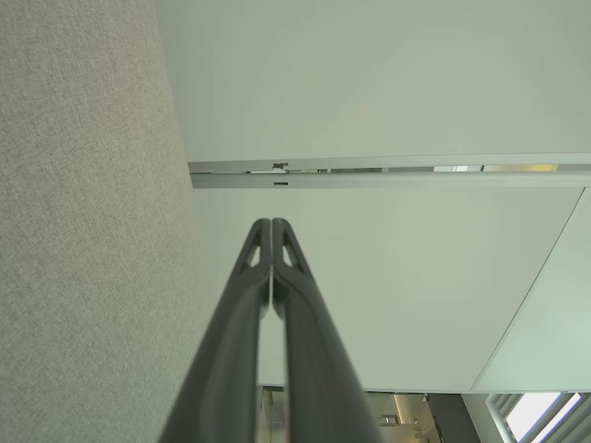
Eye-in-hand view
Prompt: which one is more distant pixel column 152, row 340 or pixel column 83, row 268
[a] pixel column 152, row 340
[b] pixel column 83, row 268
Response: a

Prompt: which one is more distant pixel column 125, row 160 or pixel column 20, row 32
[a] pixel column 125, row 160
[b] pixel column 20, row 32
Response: a

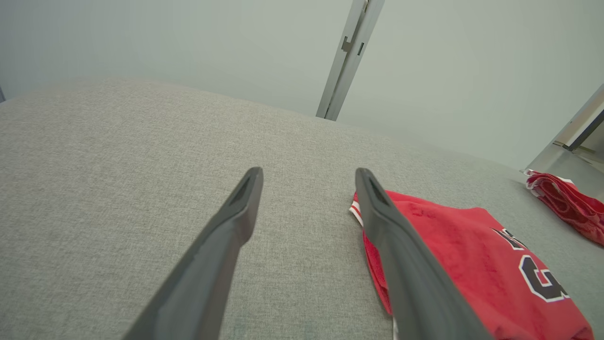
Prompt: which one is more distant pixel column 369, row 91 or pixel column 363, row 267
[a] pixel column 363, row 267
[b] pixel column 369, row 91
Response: b

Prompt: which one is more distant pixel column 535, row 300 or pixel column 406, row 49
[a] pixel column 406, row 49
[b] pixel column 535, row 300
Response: a

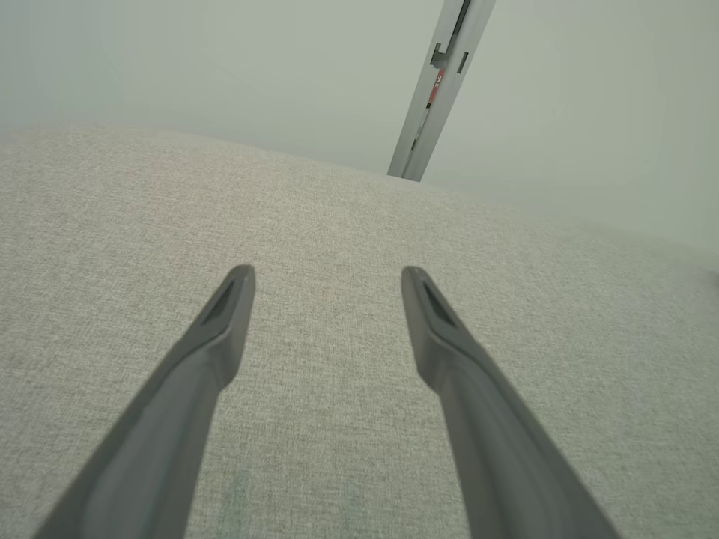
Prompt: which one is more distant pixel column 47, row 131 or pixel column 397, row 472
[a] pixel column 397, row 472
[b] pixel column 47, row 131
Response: b

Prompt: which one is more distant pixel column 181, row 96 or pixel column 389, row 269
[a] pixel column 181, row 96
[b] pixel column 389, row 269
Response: a

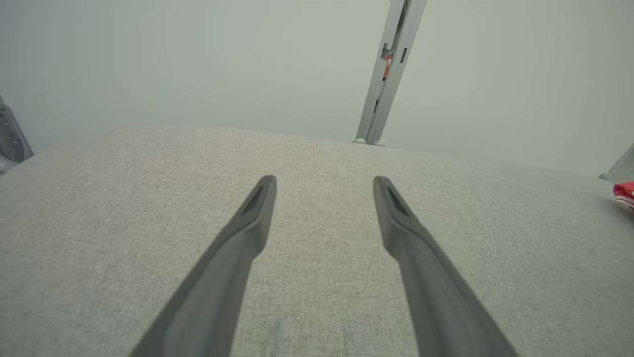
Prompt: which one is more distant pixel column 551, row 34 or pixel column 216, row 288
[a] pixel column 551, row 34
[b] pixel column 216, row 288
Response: a

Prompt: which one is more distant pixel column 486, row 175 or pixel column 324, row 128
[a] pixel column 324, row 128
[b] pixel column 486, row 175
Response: a

